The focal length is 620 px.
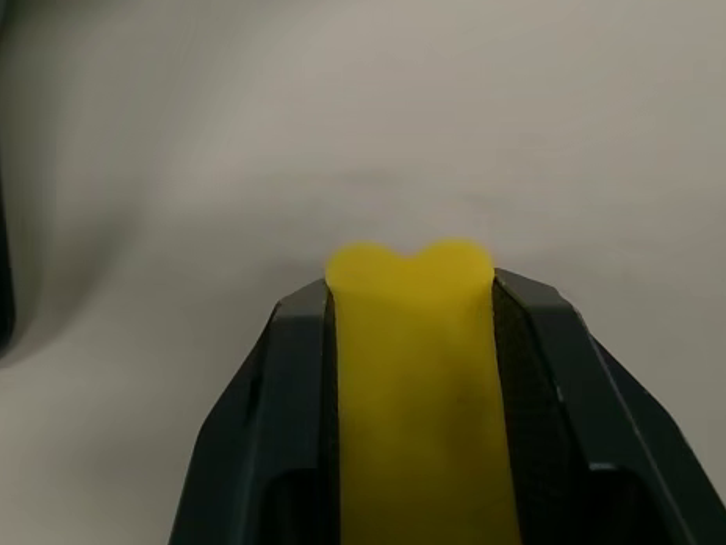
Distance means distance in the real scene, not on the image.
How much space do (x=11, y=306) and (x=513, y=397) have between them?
3.83 inches

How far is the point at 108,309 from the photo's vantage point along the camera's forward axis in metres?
0.13

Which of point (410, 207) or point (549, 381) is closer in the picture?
point (549, 381)

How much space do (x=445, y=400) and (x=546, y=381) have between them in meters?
0.02

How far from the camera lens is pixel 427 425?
87mm

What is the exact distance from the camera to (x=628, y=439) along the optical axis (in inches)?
2.53

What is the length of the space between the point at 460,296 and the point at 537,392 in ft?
0.08

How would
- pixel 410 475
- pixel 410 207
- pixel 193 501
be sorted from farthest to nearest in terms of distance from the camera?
pixel 410 207, pixel 410 475, pixel 193 501

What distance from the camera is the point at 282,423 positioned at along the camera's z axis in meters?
0.07

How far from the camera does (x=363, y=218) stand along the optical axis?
13.2 cm

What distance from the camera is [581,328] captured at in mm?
75

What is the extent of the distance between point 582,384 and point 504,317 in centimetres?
2.1

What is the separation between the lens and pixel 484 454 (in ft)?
0.28

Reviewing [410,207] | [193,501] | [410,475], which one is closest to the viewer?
[193,501]

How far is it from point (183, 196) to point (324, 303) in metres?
0.06

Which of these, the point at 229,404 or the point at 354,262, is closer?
the point at 229,404

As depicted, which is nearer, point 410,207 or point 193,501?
point 193,501

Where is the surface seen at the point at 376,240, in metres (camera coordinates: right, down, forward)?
(0.003, -0.007, 0.131)

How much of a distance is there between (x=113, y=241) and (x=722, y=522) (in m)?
0.12

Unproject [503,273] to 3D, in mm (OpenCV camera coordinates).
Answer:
(22, 0, 97)

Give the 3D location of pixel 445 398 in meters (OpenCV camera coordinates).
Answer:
(0.012, 0.018, 0.089)

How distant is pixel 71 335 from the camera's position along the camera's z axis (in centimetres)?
12.6

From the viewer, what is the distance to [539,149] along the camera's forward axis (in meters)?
0.14
